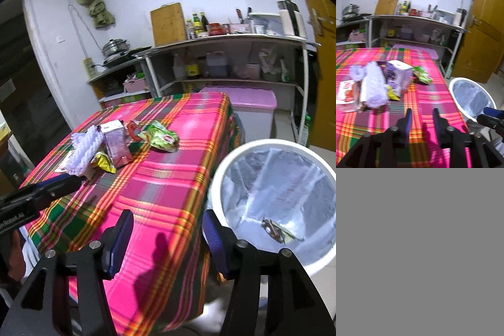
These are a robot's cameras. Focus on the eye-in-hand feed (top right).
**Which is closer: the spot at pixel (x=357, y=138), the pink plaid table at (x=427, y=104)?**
Checking the spot at pixel (x=357, y=138) against the pink plaid table at (x=427, y=104), the one with less depth is the spot at pixel (x=357, y=138).

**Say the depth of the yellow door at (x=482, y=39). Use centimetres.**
In this image, the depth of the yellow door at (x=482, y=39) is roughly 94.1 cm.

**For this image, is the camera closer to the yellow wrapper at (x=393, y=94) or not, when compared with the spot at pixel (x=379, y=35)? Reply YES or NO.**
YES

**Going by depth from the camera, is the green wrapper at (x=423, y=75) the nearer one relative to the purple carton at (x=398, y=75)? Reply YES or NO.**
NO

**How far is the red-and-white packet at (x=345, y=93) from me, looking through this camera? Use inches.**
From where the picture was taken, the red-and-white packet at (x=345, y=93) is about 5.9 in away.

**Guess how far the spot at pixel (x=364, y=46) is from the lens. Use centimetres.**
The depth of the spot at pixel (x=364, y=46) is 92.7 cm.

